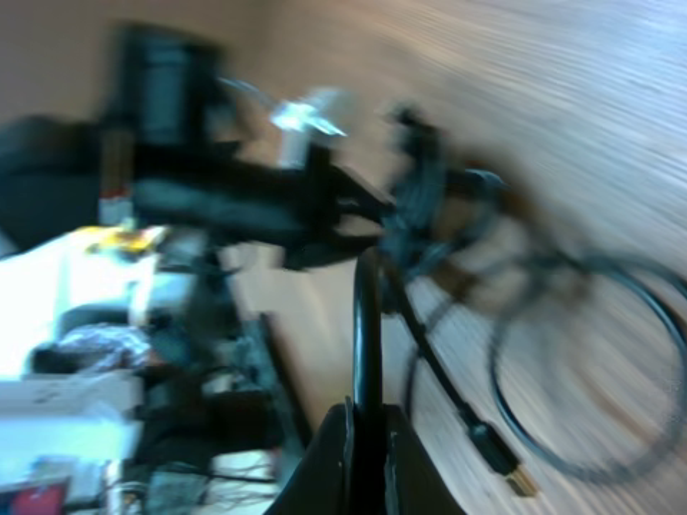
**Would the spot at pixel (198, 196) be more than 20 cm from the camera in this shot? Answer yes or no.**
Yes.

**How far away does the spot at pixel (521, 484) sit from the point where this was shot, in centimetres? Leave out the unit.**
25.0

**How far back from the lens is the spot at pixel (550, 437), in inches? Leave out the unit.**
9.6

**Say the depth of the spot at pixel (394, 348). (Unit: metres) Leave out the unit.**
0.366

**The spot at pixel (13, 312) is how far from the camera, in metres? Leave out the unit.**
2.556

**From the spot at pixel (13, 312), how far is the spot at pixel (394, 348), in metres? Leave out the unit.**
2.842

